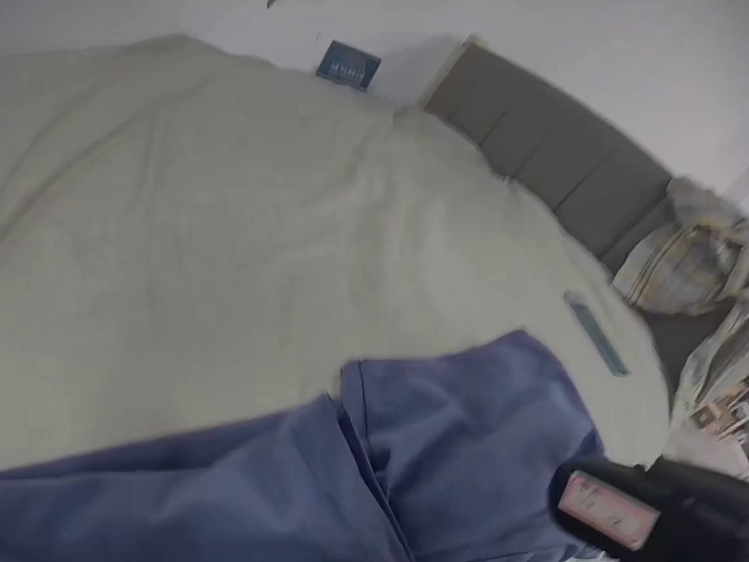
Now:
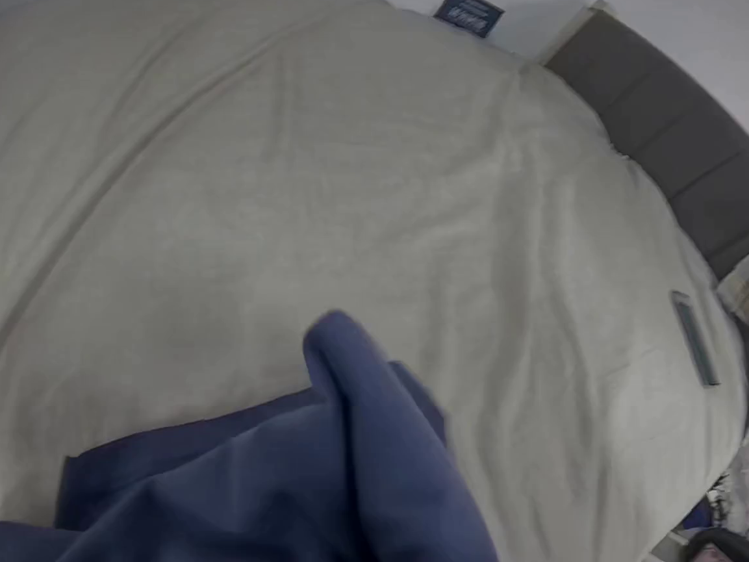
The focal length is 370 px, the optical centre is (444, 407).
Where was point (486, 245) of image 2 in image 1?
[343, 264]
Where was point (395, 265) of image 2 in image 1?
[245, 289]
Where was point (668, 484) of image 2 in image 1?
hidden
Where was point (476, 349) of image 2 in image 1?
[331, 358]
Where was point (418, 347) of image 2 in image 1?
[267, 361]
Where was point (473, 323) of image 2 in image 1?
[327, 334]
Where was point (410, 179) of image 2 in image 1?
[266, 214]
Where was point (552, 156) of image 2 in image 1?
[422, 183]
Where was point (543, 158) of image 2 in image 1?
[411, 185]
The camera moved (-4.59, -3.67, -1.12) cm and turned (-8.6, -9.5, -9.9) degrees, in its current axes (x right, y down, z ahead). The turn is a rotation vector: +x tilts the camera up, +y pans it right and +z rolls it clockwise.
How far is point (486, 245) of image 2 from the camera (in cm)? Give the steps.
In image 1: (343, 264)
Lens distortion: too large to triangulate
Depth ≈ 28.1 cm
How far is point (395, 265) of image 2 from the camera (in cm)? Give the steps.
In image 1: (245, 289)
Lens distortion: too large to triangulate
Depth ≈ 22.8 cm
